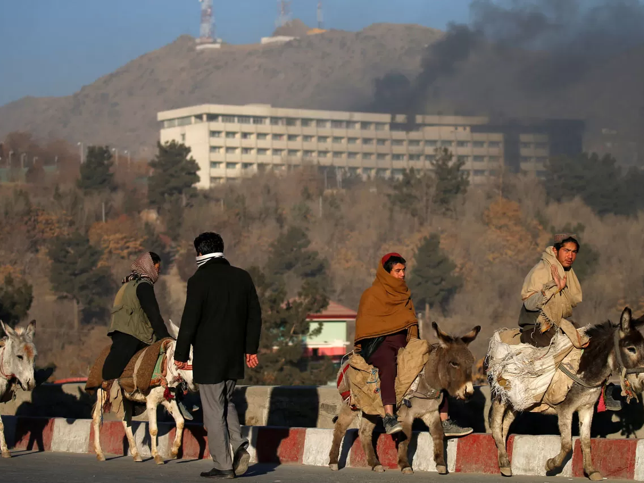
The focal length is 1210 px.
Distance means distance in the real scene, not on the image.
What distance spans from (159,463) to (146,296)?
1.93 metres

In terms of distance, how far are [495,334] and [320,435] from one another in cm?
217

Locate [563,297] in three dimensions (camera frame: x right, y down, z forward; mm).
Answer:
(2311, 537, 11538)

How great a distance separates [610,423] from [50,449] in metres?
6.73

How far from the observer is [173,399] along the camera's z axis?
42.3ft

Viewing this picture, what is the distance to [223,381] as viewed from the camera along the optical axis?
10.8 metres

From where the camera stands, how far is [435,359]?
11596 mm

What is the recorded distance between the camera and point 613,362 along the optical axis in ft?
35.7

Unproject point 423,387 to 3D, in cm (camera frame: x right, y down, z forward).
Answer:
(98, 141, 1160)

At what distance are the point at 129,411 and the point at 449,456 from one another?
3.66 m

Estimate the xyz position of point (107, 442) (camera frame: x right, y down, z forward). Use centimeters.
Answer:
(-254, 238, 1438)

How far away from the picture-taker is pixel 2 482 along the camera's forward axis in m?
10.1

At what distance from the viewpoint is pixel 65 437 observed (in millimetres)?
14744

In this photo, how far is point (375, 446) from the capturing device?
1244 centimetres

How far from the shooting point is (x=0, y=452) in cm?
1405

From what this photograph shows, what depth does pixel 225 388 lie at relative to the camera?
10.9m

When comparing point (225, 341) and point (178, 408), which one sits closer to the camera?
point (225, 341)

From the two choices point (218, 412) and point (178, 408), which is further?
point (178, 408)

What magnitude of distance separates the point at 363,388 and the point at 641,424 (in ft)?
11.5

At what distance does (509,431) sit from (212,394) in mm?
3945
